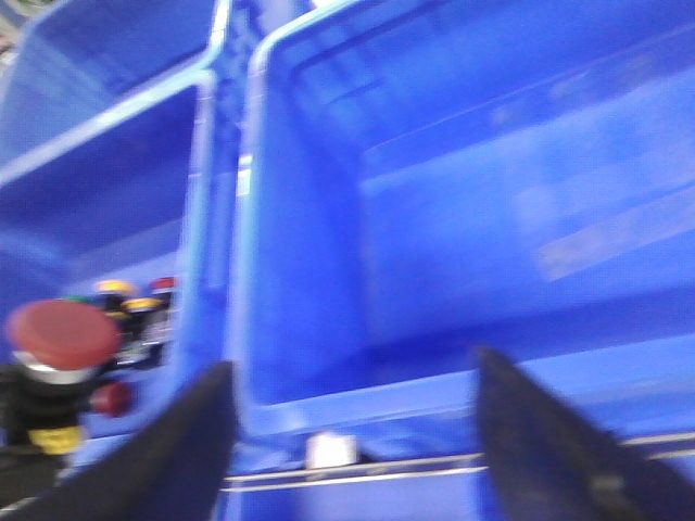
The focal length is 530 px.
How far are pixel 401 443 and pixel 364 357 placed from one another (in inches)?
3.87

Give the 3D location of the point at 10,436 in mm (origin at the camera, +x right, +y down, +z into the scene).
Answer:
(-142, 78, 222)

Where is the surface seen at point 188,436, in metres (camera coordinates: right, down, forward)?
(-0.026, 0.030, 0.086)

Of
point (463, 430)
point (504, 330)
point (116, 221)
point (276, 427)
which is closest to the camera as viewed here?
point (276, 427)

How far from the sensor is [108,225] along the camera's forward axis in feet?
2.181

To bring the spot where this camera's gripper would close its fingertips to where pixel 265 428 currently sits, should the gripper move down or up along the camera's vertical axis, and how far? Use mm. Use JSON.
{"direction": "down", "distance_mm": 63}

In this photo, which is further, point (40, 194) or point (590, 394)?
point (40, 194)

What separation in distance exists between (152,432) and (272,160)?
328 millimetres

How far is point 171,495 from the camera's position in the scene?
7.9cm

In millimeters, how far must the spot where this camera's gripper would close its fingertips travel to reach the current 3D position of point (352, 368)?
300

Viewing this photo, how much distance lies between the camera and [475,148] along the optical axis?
0.481m

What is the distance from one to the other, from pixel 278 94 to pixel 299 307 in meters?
0.180

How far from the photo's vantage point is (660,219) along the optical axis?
1.246 feet

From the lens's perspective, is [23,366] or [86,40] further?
[86,40]

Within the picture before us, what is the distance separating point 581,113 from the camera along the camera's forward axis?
440mm

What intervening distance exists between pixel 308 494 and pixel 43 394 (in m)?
0.266

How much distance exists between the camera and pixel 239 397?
29.6cm

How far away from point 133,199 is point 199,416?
1.937 ft

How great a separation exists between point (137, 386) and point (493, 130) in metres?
0.441

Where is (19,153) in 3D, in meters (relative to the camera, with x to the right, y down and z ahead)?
(-0.464, -0.133, 0.749)

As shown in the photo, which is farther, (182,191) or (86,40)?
(86,40)

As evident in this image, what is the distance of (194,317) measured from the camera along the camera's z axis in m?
0.363

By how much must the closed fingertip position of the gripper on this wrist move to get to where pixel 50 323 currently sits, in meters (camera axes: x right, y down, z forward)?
(-0.116, -0.003, 0.089)

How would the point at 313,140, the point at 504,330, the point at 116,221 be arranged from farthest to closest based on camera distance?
1. the point at 116,221
2. the point at 313,140
3. the point at 504,330

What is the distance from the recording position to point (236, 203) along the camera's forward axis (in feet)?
1.387

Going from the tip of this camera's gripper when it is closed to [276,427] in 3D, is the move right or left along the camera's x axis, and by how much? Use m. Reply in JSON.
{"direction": "left", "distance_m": 0.040}

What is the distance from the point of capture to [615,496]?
0.064 meters
